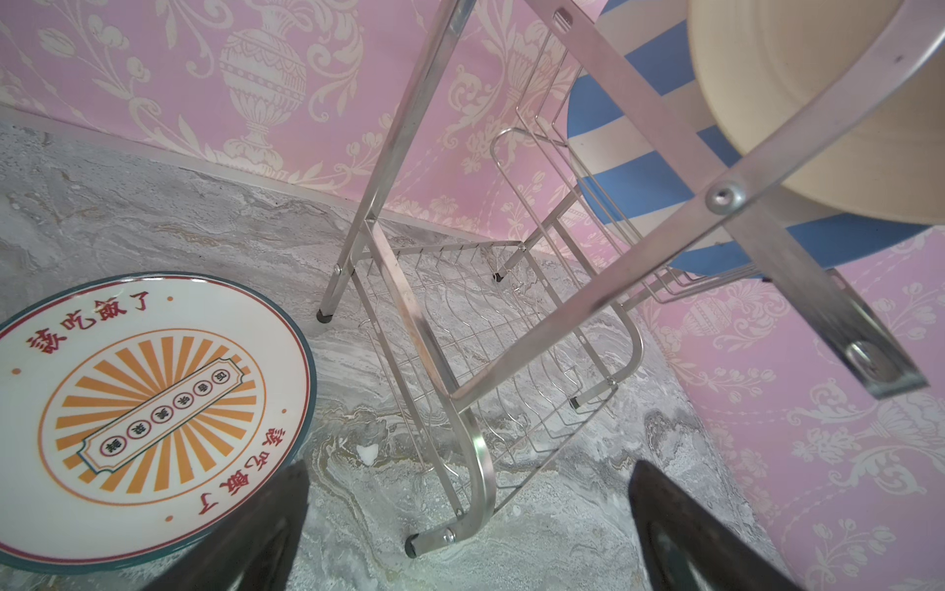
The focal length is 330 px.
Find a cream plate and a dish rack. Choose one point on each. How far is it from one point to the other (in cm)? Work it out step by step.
Cream plate: at (159, 370), depth ≈ 25.9 cm
Dish rack: at (493, 327), depth ≈ 51.5 cm
Gap across the image ≈ 28.1 cm
Depth gap = 51.5 − 25.9 = 25.6 cm
Distance = √(gap across the image² + depth gap²) = √(28.1² + 25.6²) = 38.0 cm
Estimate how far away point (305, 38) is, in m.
0.348
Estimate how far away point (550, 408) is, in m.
0.486
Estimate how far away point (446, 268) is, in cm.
53.2
